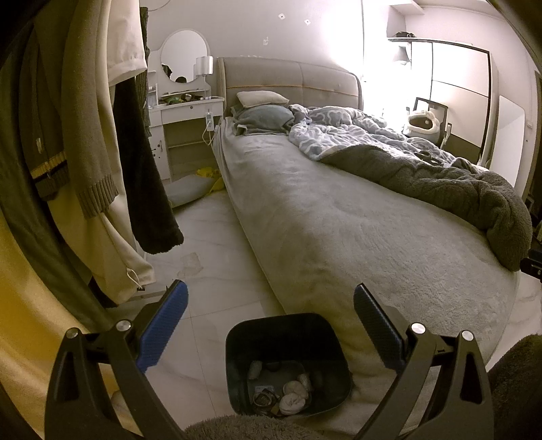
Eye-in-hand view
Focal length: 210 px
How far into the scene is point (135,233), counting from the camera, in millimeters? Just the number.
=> 499
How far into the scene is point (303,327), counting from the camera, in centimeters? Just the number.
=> 40
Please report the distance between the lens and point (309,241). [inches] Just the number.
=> 17
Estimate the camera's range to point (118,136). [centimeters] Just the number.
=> 36
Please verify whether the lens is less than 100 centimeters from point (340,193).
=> Yes.
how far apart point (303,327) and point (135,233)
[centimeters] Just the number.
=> 50
